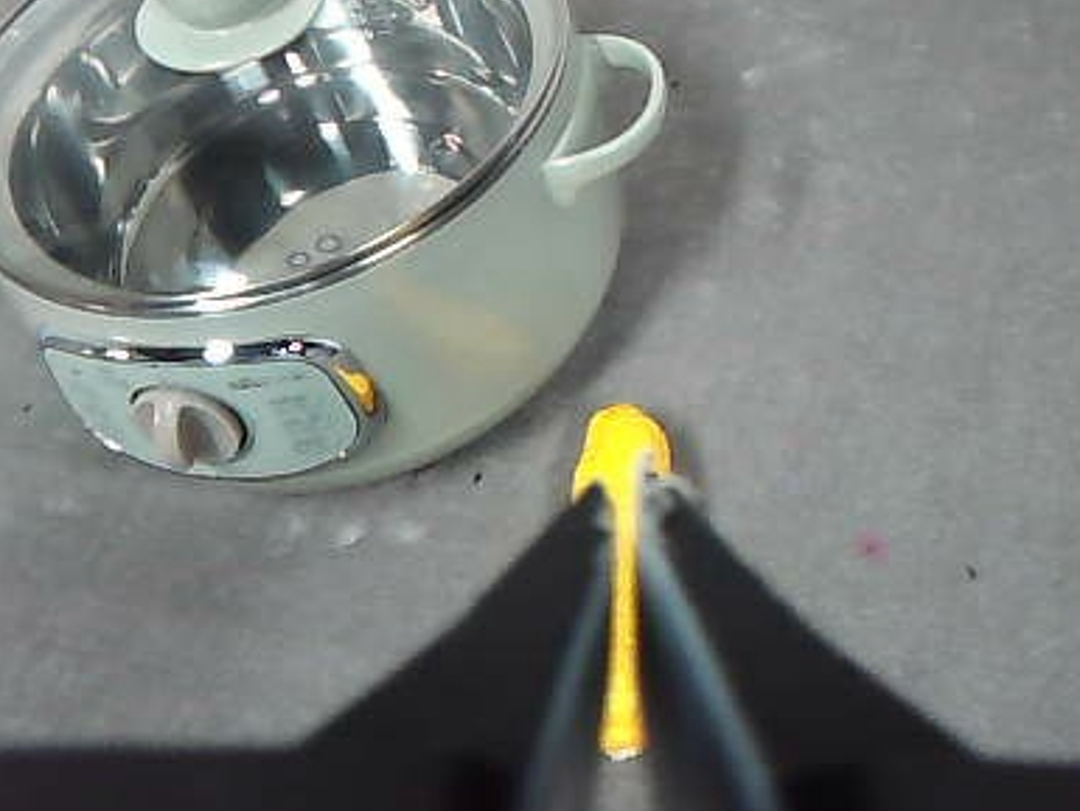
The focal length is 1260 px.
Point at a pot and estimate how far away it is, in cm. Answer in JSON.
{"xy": [279, 164], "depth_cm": 58.4}
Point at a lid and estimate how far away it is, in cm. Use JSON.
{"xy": [124, 150], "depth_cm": 53.6}
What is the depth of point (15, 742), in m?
0.47
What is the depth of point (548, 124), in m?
0.45
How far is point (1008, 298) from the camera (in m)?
0.53
